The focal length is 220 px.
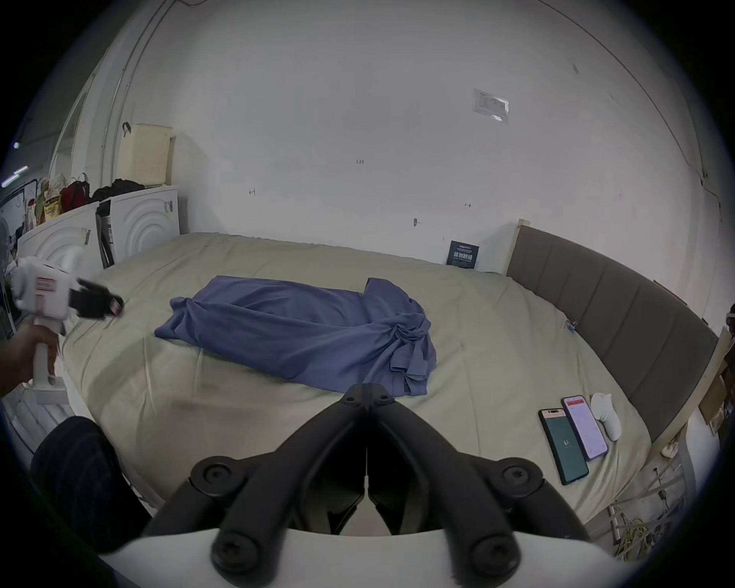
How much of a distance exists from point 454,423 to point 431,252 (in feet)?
3.343

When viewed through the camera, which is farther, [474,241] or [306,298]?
[474,241]

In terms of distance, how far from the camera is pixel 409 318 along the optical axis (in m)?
0.430

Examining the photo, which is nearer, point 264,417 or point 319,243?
point 264,417

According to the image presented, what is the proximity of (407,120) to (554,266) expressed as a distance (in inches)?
39.17

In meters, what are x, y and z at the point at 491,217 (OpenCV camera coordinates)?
(0.698, -0.435, 1.051)

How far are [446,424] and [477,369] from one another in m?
0.159

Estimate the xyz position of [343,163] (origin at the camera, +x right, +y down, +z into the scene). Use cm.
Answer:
(-12.8, -69.4, 101.7)

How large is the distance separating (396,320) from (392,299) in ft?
0.438

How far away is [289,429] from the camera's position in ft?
0.806

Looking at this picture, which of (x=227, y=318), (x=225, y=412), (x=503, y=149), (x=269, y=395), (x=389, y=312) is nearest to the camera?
(x=225, y=412)

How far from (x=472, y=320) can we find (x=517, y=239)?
77.9 centimetres

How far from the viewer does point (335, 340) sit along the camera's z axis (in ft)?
1.215

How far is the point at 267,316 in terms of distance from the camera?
0.402 metres

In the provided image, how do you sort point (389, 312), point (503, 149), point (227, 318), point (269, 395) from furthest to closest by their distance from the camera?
point (503, 149)
point (389, 312)
point (227, 318)
point (269, 395)

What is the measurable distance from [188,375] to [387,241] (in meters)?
1.082

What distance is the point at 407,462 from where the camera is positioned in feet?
0.183

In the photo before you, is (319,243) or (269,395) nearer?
(269,395)

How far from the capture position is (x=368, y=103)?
860 mm

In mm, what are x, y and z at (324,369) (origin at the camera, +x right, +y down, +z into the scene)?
(-71, 123, 338)

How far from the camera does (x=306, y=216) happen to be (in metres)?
1.150

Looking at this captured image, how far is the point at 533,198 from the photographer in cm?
95.9

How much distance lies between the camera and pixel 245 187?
1100 millimetres
